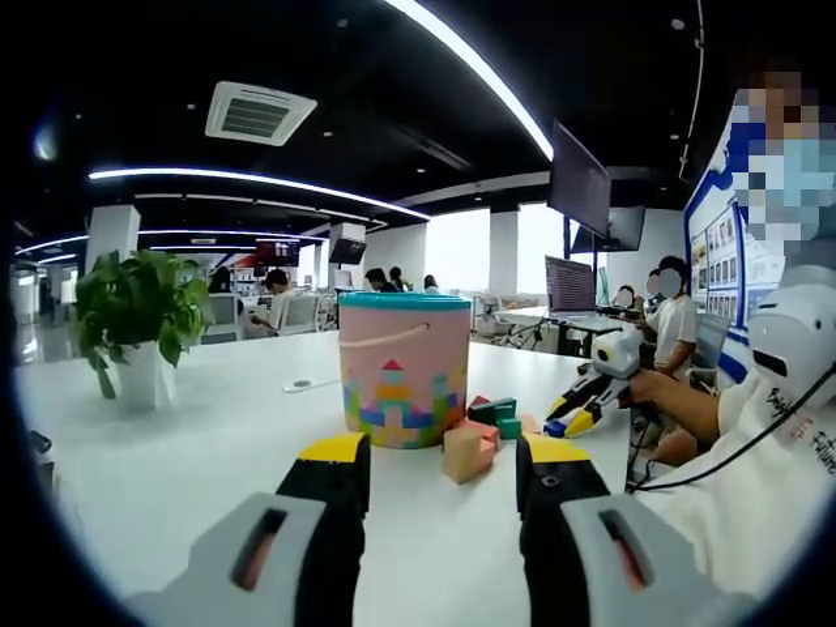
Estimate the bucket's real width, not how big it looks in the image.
About 171mm
